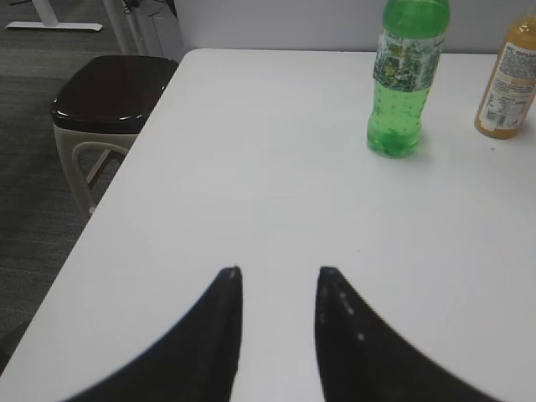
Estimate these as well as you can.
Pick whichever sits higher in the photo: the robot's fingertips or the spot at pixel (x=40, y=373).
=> In the photo, the robot's fingertips appear higher than the spot at pixel (x=40, y=373).
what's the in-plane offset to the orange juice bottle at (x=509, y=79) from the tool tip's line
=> I'd say 24.8 cm right and 2.7 cm up.
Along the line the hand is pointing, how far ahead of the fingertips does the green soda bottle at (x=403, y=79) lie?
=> Close to 31.4 cm.
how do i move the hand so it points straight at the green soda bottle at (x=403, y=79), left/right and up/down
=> Adjust 12.5 cm right and 3.1 cm up.
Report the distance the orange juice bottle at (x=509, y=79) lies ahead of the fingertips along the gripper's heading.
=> I'd say 35.0 cm.
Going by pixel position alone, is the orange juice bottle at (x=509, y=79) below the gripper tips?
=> No.
